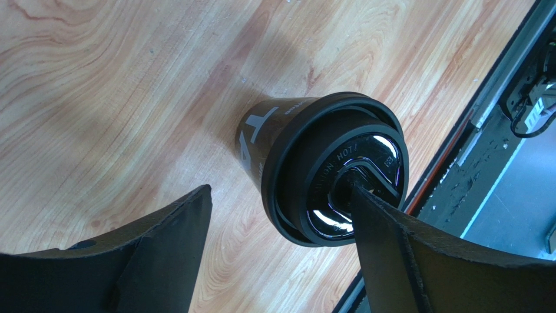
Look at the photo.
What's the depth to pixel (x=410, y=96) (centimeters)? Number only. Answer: 30.2
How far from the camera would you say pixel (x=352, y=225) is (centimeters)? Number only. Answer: 14.3
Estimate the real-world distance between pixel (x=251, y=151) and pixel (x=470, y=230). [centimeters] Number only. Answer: 42.5
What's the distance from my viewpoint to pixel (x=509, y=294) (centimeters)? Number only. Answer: 4.9
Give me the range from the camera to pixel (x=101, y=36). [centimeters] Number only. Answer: 16.7
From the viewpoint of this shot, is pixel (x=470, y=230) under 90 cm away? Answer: yes
